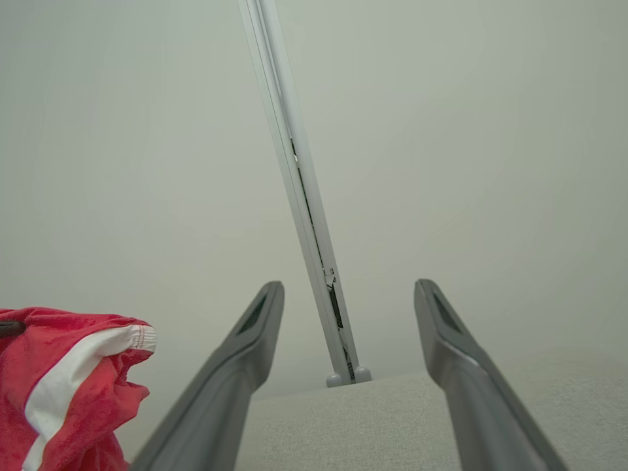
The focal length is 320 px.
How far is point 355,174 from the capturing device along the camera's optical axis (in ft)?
2.263

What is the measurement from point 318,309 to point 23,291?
0.699 m

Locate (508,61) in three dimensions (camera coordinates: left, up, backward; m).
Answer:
(-0.394, 0.356, -0.605)

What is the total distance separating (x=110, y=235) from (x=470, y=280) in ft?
2.691

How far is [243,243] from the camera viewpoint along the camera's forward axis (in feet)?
2.408

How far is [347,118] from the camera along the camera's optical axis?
2.193ft

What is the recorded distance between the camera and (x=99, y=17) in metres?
0.634

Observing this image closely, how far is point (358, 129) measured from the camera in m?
0.671

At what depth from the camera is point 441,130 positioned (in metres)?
0.650

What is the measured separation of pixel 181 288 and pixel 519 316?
0.782 metres

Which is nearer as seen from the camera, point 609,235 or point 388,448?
point 388,448

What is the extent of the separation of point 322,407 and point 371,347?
0.333 metres

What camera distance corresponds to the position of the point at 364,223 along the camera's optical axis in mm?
707

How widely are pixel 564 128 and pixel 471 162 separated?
0.668 feet

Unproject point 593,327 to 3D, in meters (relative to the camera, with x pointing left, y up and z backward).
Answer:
(-0.649, -0.215, -0.676)

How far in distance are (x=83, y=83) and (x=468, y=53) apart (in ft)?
2.581

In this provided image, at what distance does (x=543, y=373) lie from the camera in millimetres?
390

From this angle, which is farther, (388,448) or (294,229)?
(294,229)

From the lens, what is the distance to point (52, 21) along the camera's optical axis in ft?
2.109

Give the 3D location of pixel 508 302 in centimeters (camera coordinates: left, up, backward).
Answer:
(-44.4, -15.4, -69.3)
